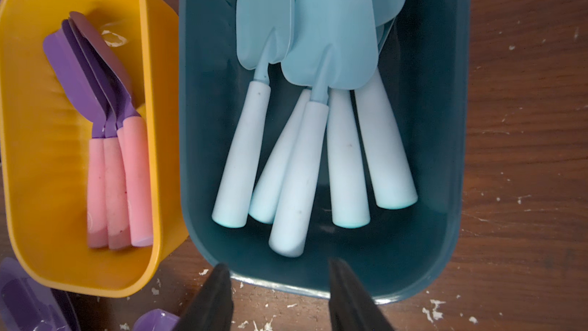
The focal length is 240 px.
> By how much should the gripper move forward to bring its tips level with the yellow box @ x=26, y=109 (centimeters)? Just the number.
16.3
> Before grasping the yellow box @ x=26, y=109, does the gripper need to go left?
yes
